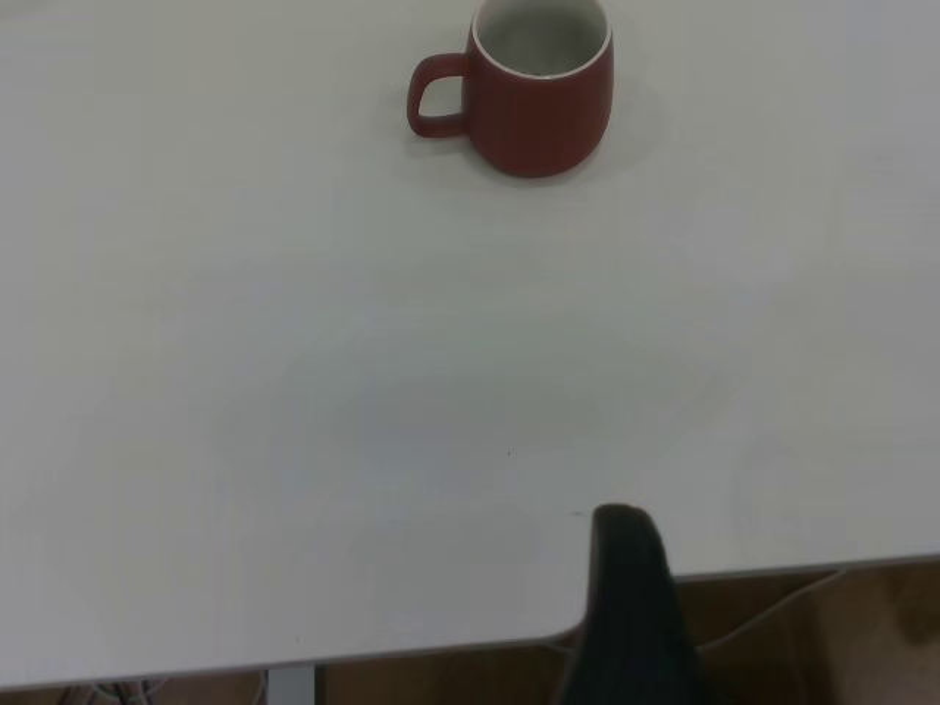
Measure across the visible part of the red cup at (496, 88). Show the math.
Real span: about 11.7 cm
Endpoints: (410, 88), (611, 88)
Apparent span = 611 - 410 = 201 px
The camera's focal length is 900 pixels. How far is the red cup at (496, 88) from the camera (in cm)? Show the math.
Distance from the camera = focal length * real span / apparent span = 900 * 11.7 / 201 = 52.4 cm
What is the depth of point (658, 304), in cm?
52.3
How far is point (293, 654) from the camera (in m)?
0.445
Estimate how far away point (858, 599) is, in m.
1.445
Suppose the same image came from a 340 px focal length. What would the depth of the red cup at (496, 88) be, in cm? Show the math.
Distance from the camera = focal length * real span / apparent span = 340 * 11.7 / 201 = 19.8 cm
